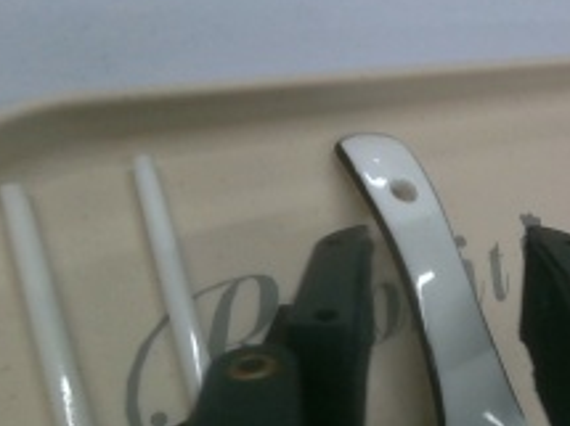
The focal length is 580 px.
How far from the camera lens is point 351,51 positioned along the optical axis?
5.91 inches

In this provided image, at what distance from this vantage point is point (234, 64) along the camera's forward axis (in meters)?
0.138

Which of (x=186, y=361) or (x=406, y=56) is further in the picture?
(x=406, y=56)

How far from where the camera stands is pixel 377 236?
0.408 ft

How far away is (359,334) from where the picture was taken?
0.243ft

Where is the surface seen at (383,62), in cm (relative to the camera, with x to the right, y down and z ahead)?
(2.6, -4.0, 15.2)

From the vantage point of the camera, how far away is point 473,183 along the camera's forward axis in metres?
0.138

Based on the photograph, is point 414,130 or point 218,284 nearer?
point 218,284

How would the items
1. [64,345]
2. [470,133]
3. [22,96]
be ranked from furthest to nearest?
[470,133] → [22,96] → [64,345]

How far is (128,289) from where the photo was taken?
10.7 centimetres

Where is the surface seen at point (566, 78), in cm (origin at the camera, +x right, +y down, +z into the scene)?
(8.2, -4.0, 15.8)

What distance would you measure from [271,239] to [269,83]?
3.3cm

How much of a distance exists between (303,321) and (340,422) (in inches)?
0.52

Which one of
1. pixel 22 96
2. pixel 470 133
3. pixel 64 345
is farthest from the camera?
pixel 470 133

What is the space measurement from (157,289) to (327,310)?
0.045m

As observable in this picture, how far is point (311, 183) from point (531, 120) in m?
0.071

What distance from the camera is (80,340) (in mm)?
102

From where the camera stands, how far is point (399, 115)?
0.457 ft

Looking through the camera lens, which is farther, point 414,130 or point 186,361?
point 414,130

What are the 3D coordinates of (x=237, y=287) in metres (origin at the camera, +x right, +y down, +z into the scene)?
(-0.008, 0.014, 0.112)

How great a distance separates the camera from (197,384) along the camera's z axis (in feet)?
0.331

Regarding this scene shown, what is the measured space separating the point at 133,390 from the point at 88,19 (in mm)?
79

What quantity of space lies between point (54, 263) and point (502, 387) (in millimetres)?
79
